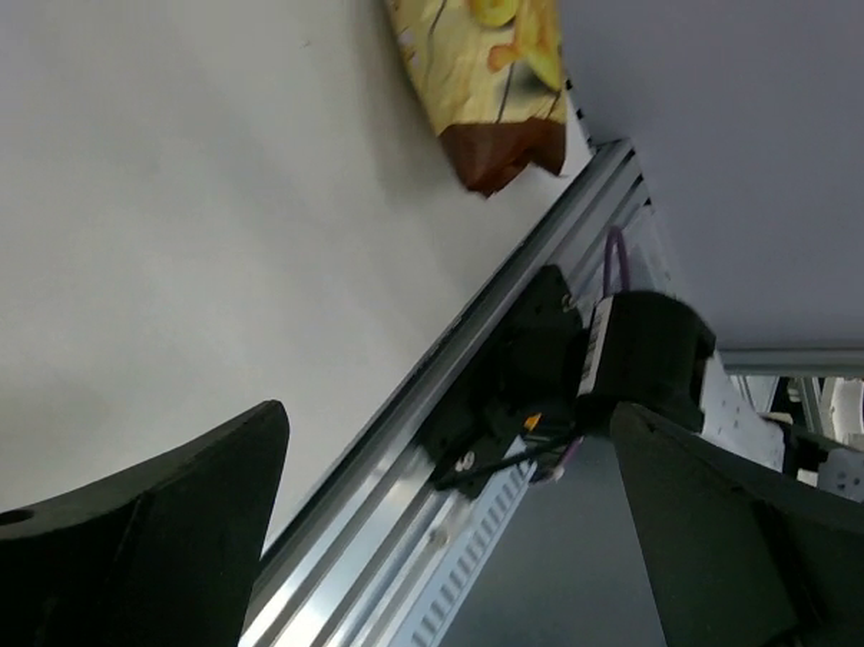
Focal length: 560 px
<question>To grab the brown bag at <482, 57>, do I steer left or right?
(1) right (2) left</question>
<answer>(1) right</answer>
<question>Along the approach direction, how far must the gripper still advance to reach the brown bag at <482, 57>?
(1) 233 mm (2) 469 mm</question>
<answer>(1) 233 mm</answer>
